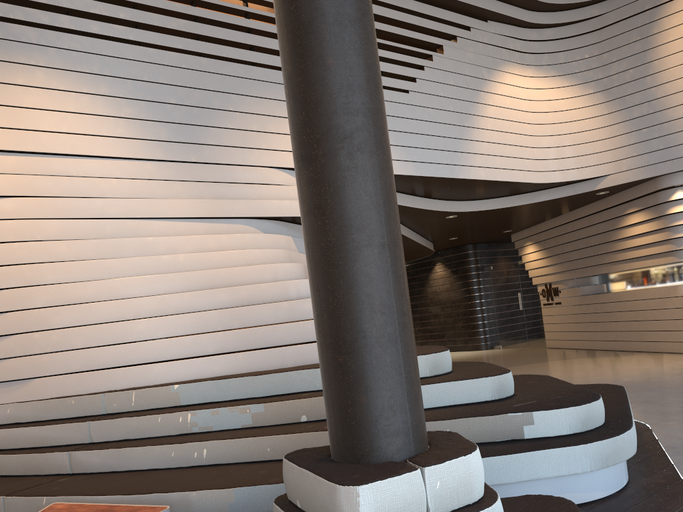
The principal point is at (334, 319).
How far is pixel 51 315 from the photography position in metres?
4.63

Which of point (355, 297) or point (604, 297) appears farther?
point (604, 297)

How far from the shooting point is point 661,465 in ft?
12.8

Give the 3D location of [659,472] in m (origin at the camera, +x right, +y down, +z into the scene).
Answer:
(2.09, 0.98, 3.78)

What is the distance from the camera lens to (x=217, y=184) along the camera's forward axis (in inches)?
224

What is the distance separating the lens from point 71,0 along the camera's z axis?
5001mm

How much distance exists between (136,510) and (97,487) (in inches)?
29.7

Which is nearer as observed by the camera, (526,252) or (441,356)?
(441,356)

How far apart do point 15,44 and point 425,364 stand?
13.5ft

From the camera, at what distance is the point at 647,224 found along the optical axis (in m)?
9.30

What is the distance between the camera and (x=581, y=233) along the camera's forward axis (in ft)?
36.3

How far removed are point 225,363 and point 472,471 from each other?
112 inches

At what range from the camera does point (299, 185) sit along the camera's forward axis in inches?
87.0

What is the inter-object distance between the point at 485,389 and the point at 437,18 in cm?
596

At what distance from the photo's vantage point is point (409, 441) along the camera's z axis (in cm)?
211

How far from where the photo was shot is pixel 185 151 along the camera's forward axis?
18.1 feet

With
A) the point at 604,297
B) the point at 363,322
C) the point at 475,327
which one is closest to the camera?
the point at 363,322

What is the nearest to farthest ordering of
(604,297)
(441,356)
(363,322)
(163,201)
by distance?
(363,322) < (441,356) < (163,201) < (604,297)

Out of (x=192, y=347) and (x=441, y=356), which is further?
(x=192, y=347)

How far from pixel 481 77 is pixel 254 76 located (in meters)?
3.71

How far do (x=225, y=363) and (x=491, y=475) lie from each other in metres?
2.20

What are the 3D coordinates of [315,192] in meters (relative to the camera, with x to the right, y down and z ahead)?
(-0.07, -0.46, 2.13)

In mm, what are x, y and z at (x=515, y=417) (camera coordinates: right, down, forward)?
(1075, 580, 3502)
